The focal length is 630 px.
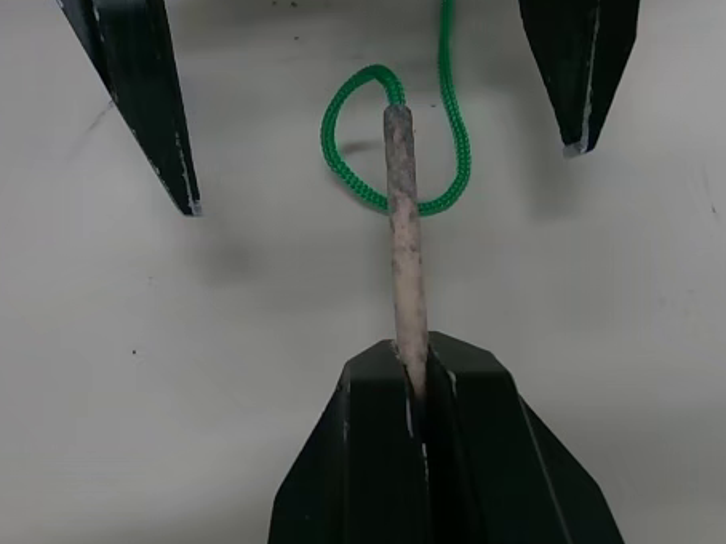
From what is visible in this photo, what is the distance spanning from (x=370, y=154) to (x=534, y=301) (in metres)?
0.046

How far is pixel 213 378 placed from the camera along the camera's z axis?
4.50 inches

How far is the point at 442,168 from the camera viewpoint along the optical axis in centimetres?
13.4

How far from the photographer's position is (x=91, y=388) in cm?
11.3

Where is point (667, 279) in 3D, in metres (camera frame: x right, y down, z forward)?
(0.061, 0.002, 0.127)

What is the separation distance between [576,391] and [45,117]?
4.83 inches

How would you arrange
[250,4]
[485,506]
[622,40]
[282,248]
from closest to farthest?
[485,506], [622,40], [282,248], [250,4]

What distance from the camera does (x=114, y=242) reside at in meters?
0.124

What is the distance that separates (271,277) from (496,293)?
0.044 meters

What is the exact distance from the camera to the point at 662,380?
118 mm

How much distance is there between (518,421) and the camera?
69mm

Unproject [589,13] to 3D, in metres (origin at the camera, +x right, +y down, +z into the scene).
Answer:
(0.036, -0.041, 0.103)

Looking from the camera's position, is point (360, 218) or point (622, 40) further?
point (360, 218)

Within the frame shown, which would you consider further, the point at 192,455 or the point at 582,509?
the point at 192,455

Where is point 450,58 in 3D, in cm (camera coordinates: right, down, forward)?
(2.0, -4.8, 14.5)

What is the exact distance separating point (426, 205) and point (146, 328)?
0.198 ft

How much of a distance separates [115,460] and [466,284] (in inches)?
2.85

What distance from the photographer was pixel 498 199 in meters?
0.132

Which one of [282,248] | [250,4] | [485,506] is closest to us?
[485,506]

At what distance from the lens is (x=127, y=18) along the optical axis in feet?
0.299

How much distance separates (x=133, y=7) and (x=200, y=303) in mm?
53

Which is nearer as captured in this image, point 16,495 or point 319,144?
point 16,495

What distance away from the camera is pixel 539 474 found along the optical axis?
6.4cm
